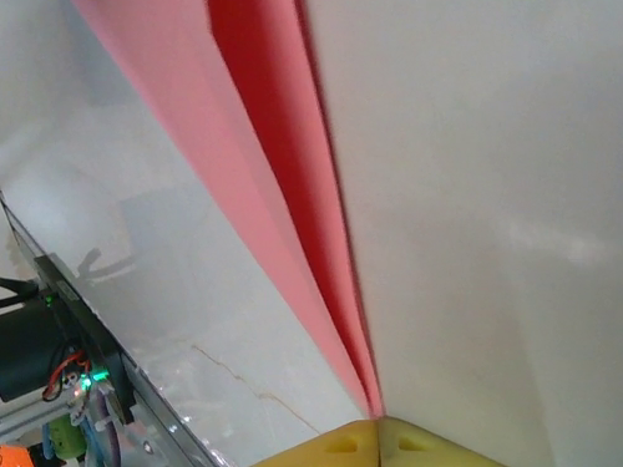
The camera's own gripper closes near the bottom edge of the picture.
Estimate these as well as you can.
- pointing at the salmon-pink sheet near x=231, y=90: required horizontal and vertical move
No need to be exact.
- 28 millimetres to the left, then 61 millimetres up.
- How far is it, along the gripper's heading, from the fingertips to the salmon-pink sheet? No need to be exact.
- Around 28 millimetres.
